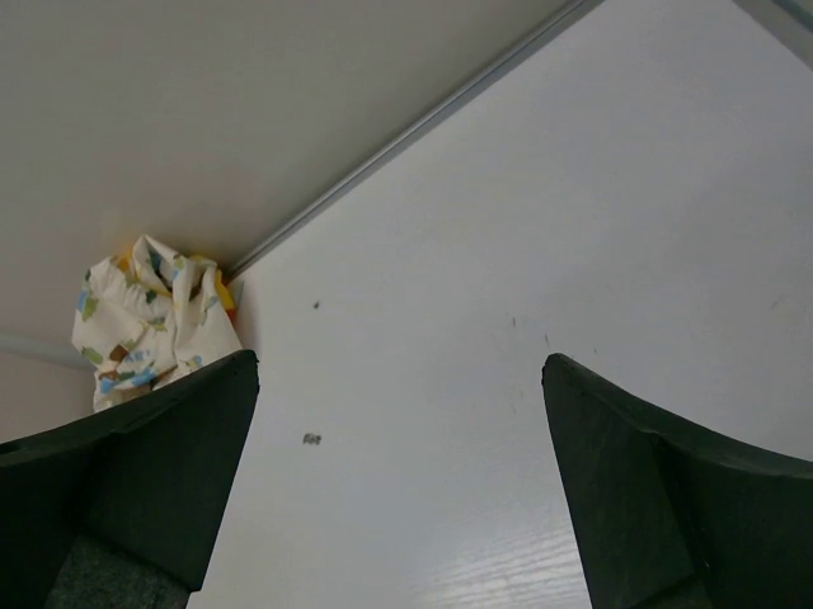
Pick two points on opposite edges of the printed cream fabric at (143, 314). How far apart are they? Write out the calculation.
Real span ≈ 24.7 cm
Opposite edges: (74, 345), (222, 280)
Span in pixels = √((222 - 74)² + (345 - 280)²) = 162 px
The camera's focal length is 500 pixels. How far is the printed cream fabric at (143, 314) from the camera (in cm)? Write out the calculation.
Distance = focal length × real span / span in pixels = 500 × 24.7 / 162 = 76.2 cm
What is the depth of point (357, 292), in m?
0.59
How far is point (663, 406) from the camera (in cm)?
35.1
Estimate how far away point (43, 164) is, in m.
0.60
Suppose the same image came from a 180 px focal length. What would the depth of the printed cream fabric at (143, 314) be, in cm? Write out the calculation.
Distance = focal length × real span / span in pixels = 180 × 24.7 / 162 = 27.4 cm
